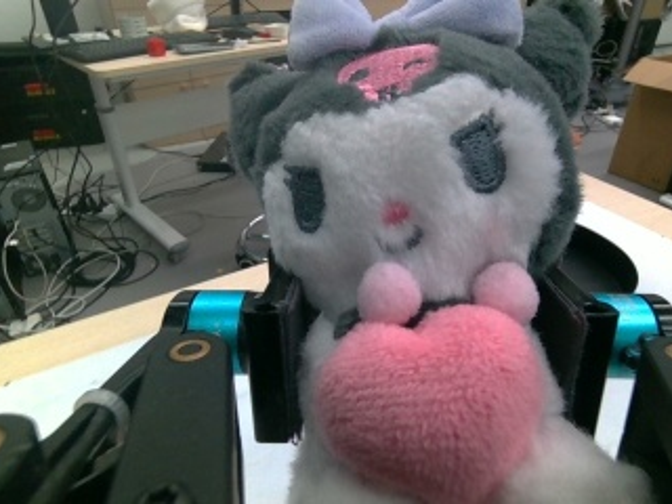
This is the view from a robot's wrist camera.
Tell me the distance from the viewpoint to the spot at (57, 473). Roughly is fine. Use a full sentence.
Along the camera's viewing axis, the spot at (57, 473) is 6 cm out.

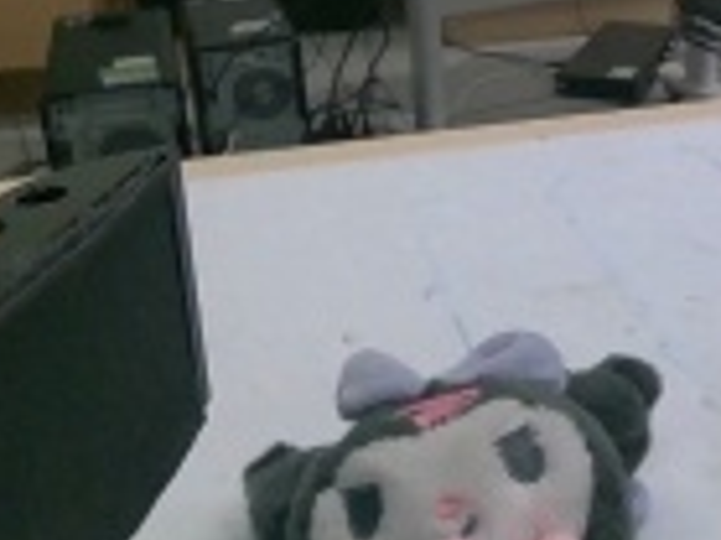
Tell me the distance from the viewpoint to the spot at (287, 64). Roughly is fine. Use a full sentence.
Along the camera's viewing axis, the spot at (287, 64) is 172 cm out.

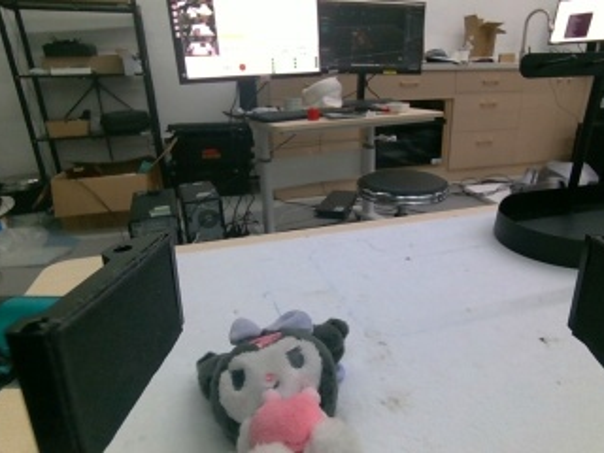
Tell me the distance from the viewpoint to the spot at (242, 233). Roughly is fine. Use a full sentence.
Along the camera's viewing axis, the spot at (242, 233) is 214 cm out.

